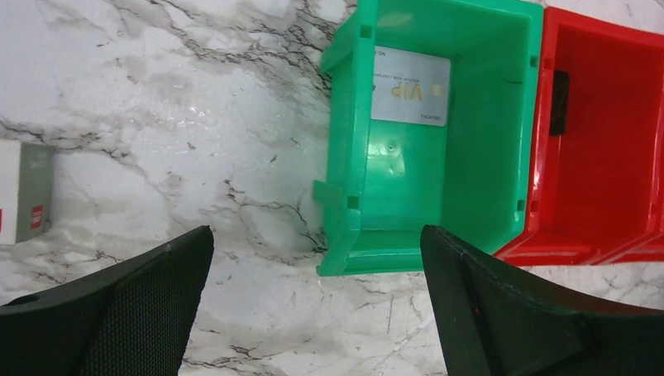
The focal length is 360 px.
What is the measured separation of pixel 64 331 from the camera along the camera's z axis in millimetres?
66

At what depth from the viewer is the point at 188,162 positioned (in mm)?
240

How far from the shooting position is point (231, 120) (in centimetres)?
24.5

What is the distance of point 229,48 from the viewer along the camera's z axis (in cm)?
24.1

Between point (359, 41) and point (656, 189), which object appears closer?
point (359, 41)

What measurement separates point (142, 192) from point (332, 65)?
0.150 metres

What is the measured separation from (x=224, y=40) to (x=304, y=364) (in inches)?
9.54

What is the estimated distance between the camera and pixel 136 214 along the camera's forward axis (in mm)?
233

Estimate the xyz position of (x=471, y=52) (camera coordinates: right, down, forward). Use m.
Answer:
(0.104, -0.101, 0.265)

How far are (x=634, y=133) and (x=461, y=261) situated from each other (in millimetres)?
259

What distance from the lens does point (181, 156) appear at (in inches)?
9.37

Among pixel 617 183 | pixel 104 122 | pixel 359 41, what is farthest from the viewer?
pixel 617 183

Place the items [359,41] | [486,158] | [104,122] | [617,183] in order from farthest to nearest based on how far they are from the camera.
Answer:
[617,183] → [486,158] → [104,122] → [359,41]

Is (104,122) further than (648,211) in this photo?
No

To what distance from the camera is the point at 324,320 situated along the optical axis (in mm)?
276

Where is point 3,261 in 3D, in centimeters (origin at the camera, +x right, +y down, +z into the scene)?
(-19.8, 4.4, 21.5)

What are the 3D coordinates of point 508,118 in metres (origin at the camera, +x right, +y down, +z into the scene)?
(0.114, -0.044, 0.229)

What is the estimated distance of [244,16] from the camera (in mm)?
242

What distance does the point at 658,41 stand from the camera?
0.245 metres

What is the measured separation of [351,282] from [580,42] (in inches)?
9.25

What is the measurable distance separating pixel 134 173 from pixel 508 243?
0.824ft

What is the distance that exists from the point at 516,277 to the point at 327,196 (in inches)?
6.07

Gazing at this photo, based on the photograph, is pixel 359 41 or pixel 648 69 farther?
pixel 648 69
